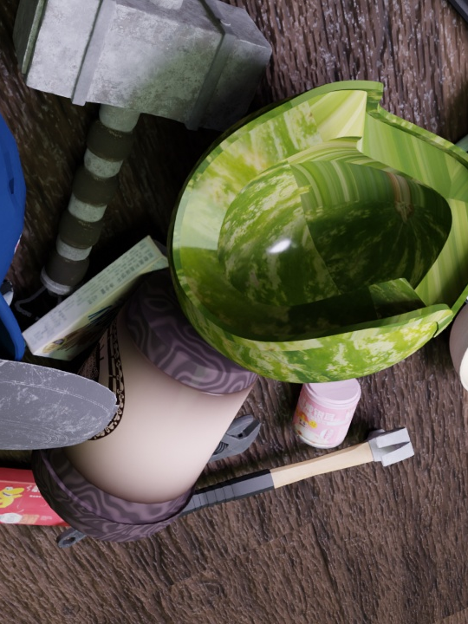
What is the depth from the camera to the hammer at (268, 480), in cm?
97.7
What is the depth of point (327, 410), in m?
0.91
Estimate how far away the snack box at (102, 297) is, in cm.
74.1
